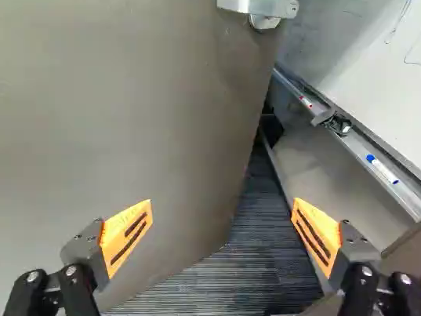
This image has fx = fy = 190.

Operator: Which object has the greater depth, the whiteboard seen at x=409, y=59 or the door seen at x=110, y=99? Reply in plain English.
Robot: Comparing the door seen at x=110, y=99 and the whiteboard seen at x=409, y=59, the more distant object is the whiteboard.
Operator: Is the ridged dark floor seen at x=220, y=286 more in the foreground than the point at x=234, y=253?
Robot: Yep.
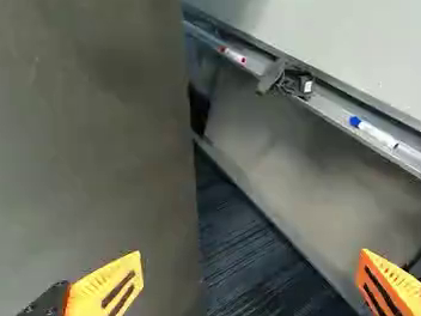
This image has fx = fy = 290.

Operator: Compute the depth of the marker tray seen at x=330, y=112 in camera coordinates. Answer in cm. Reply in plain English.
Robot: From where the picture was taken, the marker tray seen at x=330, y=112 is about 66.0 cm away.
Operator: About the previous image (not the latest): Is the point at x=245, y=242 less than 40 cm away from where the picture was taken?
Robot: Nope.
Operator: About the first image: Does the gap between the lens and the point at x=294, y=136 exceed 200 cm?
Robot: Nope.
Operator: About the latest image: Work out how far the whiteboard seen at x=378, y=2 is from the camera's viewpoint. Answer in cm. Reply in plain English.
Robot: In camera coordinates, the whiteboard seen at x=378, y=2 has a depth of 53.9 cm.
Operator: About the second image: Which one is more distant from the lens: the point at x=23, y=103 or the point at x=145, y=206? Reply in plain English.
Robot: Comparing the point at x=23, y=103 with the point at x=145, y=206, the object at greater depth is the point at x=145, y=206.
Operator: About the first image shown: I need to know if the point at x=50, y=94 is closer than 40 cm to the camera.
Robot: Yep.
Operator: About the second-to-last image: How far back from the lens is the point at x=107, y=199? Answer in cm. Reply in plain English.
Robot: The point at x=107, y=199 sits 43.5 cm from the camera.
